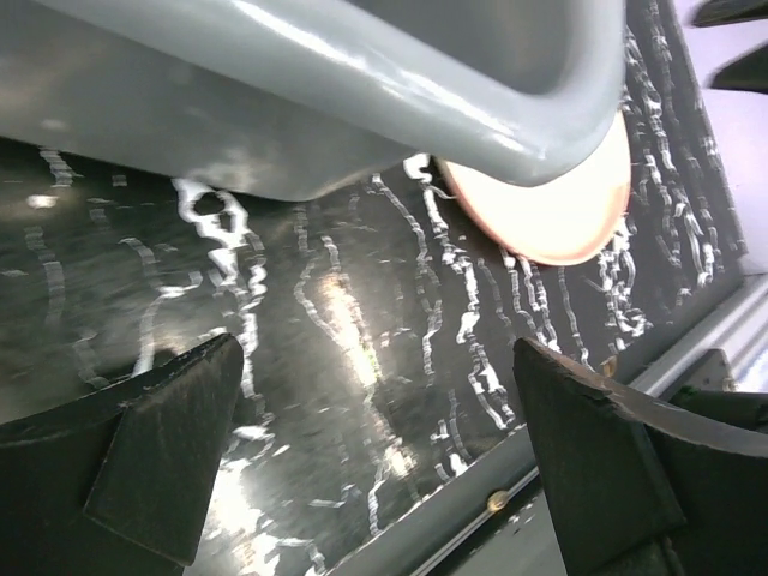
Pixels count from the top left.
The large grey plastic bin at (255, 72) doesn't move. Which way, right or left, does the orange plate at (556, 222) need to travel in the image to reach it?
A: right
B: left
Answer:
B: left
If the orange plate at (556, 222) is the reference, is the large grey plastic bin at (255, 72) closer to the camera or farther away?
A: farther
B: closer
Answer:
B: closer
